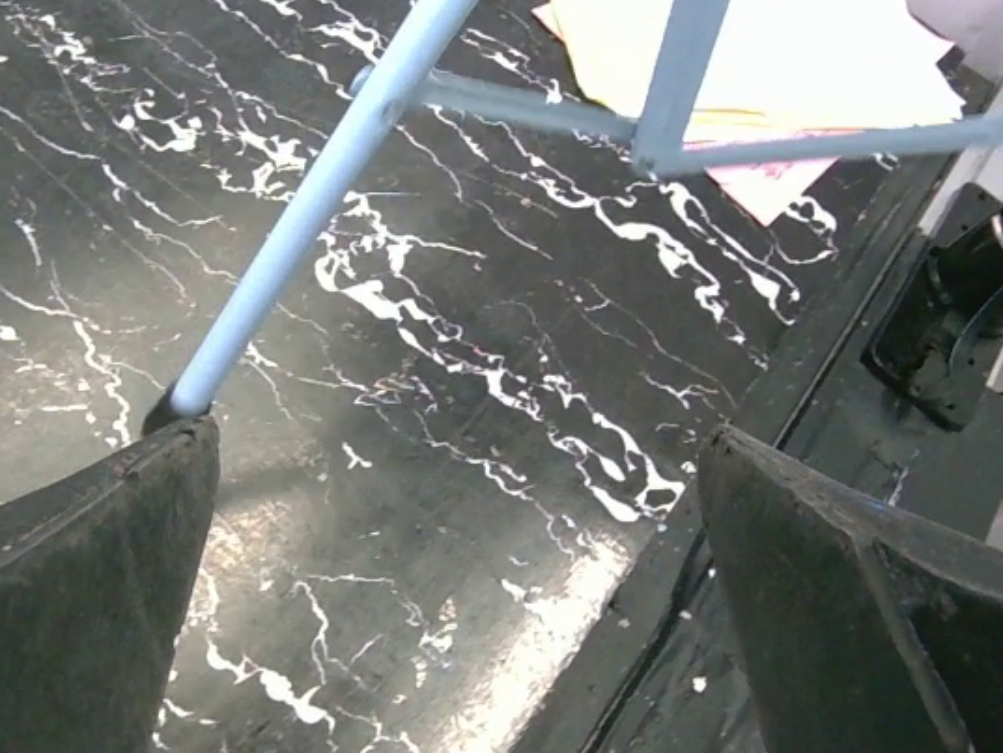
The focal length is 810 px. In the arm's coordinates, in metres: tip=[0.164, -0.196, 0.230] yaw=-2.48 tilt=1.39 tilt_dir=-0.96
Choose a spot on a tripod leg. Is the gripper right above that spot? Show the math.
Tripod leg: at (413, 62)
Spot straight below the gripper: (319, 631)
Error right in the image ≈ -0.009 m (measured in the arm's xy plane; from this camera angle, the point appears right of the landing spot)
Error up in the image ≈ 0.114 m
Image right, in the arm's axes = (cos(yaw), sin(yaw)) = (cos(-2.48), sin(-2.48)) = (-0.789, -0.614)
Image up, in the arm's axes = (-sin(yaw), cos(yaw)) = (0.614, -0.789)
Move = error right × image right + error up × image up = -0.009 × (-0.789, -0.614) + 0.114 × (0.614, -0.789) = (0.077, -0.084) m
Goal = tip + move = (0.164, -0.196) + (0.077, -0.084) = (0.241, -0.280) m
Length of the move = √(0.077² + (-0.084)²) = 0.114 m
Lined up (within 0.02 m)? 0.114 ≥ 0.02, so no
